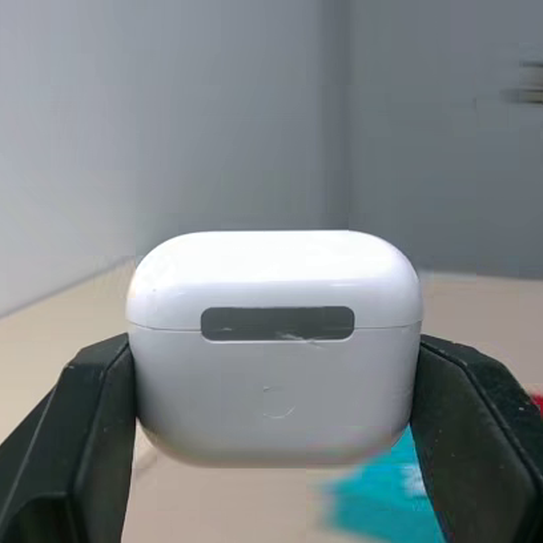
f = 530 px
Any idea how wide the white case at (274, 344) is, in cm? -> Somewhere near 4.6 cm.
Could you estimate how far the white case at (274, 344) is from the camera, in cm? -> About 8.3 cm from the camera.
